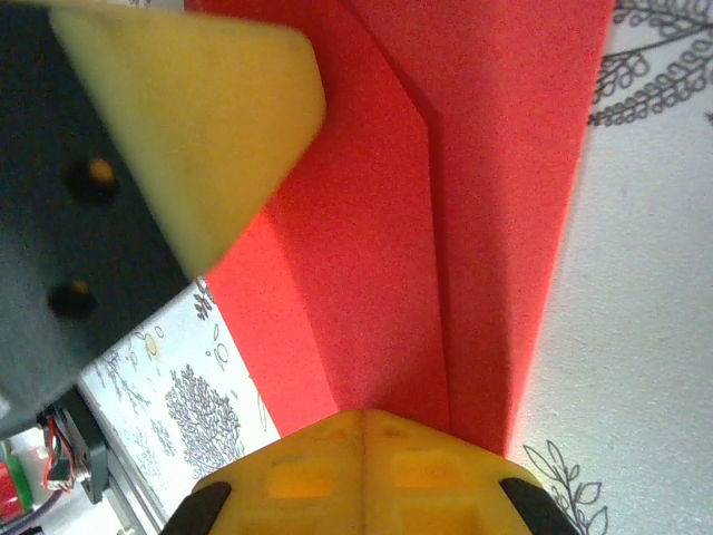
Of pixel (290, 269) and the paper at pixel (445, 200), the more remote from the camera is pixel (290, 269).
